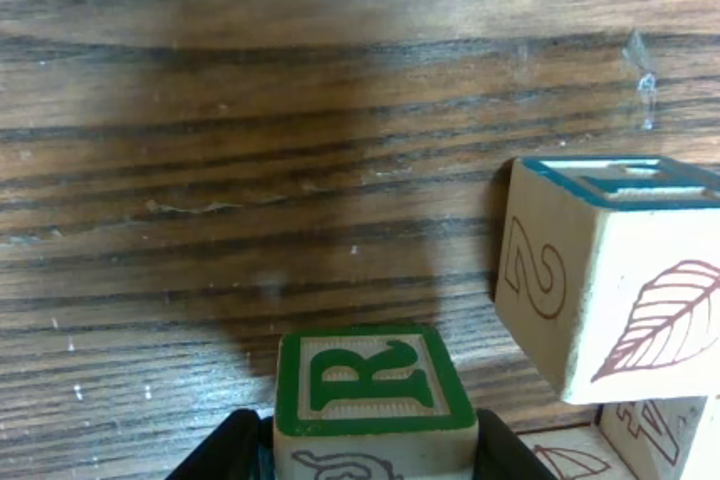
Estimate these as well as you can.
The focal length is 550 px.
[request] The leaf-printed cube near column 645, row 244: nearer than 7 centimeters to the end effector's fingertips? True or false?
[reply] True
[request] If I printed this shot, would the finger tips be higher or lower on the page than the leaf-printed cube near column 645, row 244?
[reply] Lower
